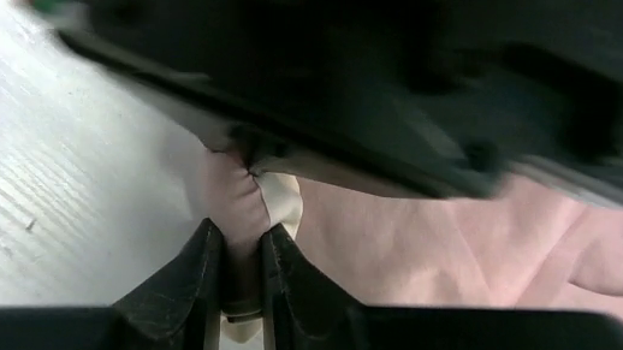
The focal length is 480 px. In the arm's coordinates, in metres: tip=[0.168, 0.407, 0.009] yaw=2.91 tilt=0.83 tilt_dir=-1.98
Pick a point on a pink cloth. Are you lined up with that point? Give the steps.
Pink cloth: pixel (530, 248)
Where the gripper would land if lowered straight down: (234, 221)
Offset right in the image ~ 0.109 m
Offset up in the image ~ -0.013 m
Image right, in the arm's axes = (cos(yaw), sin(yaw)) = (cos(2.91), sin(2.91)) = (-0.973, 0.230)
Image up, in the arm's axes = (-sin(yaw), cos(yaw)) = (-0.230, -0.973)
Move = offset right * image right + offset up * image up = 0.109 * (-0.973, 0.230) + (-0.013) * (-0.230, -0.973) = (-0.103, 0.038) m
Goal = tip + move = (0.168, 0.407) + (-0.103, 0.038) = (0.065, 0.445) m
Distance to move = sqrt((-0.103)**2 + 0.038**2) = 0.110 m
Lined up (within 0.02 m)? 0.110 >= 0.02, so no
